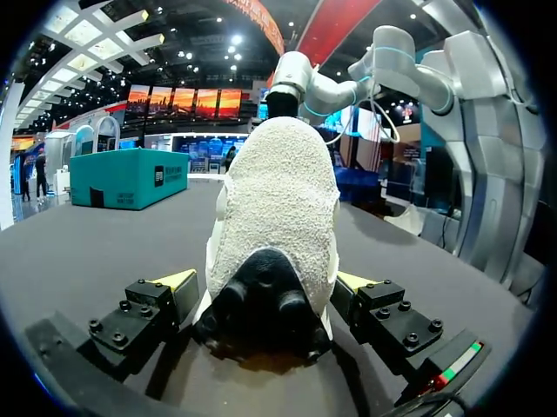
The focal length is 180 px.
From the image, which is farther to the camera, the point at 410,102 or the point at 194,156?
the point at 194,156

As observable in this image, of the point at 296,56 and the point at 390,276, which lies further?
the point at 296,56

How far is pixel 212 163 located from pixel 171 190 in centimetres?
600.2

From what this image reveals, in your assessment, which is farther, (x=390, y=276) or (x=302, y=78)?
(x=302, y=78)

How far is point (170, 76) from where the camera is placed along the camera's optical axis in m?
4.74

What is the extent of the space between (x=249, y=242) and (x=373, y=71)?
51.8 cm

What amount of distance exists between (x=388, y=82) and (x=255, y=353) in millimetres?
557

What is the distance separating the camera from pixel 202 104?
17.883ft

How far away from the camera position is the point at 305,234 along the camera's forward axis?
67 mm

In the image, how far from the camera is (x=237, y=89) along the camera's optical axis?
18.297ft

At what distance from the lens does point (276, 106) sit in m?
0.36

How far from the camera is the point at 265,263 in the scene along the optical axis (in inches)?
2.49

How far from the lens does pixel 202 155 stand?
5.94 m

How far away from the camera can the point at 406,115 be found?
12.530 feet

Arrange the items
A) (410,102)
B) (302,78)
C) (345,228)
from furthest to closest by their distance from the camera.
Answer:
(410,102)
(302,78)
(345,228)

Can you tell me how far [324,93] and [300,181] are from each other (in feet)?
1.66

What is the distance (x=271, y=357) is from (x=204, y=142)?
663.5 centimetres

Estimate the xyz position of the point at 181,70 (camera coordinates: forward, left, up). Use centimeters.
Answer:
(467.3, 321.1, 489.5)

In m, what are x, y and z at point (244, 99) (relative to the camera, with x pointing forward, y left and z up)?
(5.716, 0.956, 3.826)

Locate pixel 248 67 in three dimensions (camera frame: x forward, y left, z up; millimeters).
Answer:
(4939, 770, 4778)

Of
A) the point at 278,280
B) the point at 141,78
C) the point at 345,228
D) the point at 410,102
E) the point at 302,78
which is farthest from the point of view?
the point at 141,78

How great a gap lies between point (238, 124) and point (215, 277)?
6.65 metres

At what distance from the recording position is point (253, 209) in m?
0.07
